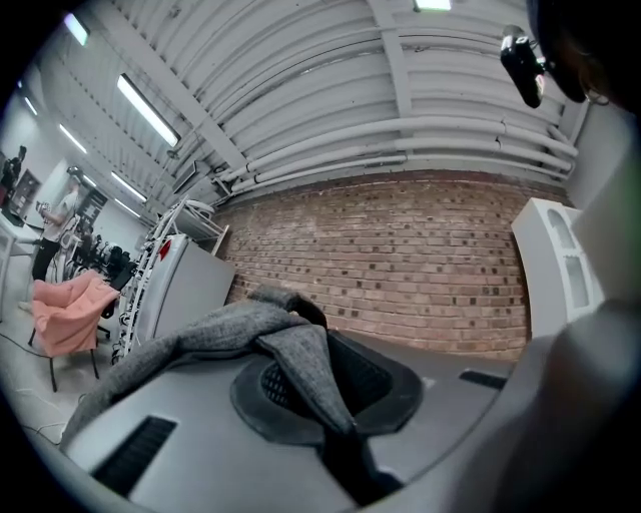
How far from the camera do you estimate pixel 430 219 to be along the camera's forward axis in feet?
2.83

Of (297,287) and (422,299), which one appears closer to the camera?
(422,299)

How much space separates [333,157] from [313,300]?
1.15 meters

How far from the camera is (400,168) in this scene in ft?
3.81

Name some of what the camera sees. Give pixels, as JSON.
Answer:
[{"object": "heathered grey strap", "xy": [199, 345]}]

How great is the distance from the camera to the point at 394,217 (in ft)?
3.20

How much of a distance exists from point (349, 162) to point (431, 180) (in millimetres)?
705

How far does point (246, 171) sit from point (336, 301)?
1613mm

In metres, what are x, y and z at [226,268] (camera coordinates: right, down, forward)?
(-0.787, 0.099, 1.169)

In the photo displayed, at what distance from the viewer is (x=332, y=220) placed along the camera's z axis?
1.18 meters

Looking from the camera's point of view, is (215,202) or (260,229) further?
(215,202)

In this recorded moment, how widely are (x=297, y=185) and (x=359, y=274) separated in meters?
1.25

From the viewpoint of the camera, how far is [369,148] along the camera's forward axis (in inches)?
40.18

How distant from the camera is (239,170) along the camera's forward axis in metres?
1.47

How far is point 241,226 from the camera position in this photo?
1.68m

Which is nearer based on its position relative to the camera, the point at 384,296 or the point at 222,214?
the point at 384,296

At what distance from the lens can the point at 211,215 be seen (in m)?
1.51

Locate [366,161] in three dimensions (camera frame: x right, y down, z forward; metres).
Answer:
(0.393, -0.798, 1.122)
